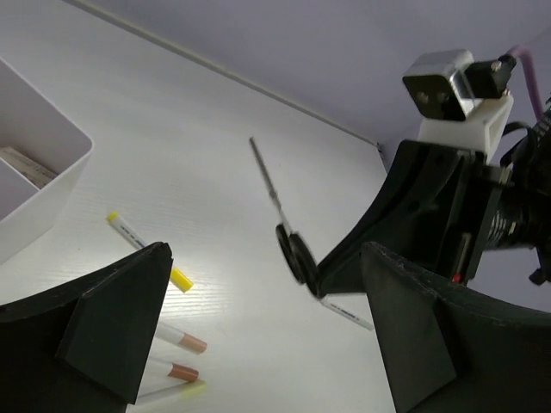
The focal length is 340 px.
Prompt: Distance of the spot at (87, 356) relative to the spot at (65, 46)? [centimeters]
Response: 50.0 cm

Prompt: Need to know if the spot at (78, 205) is further from the camera than the spot at (406, 118). (yes/no)
Response: No

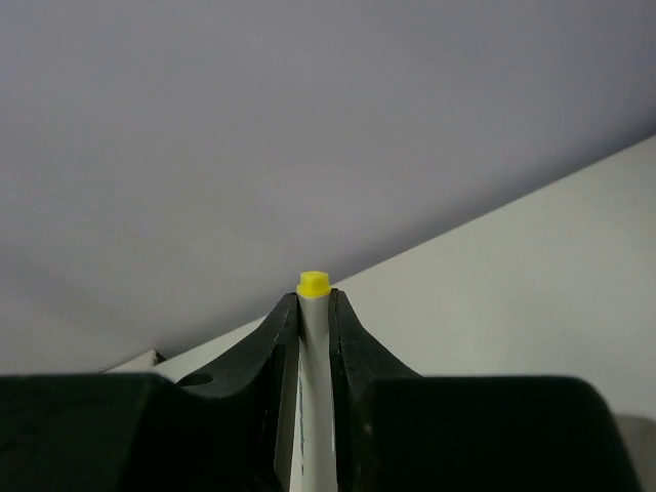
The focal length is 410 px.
Prompt: Distance of the spot at (232, 262) relative to the spot at (263, 362)? [centimeters]
Response: 36.9 cm

Prompt: Need to know if the spot at (263, 362) is further from the camera than the spot at (27, 121). (yes/no)
Response: No

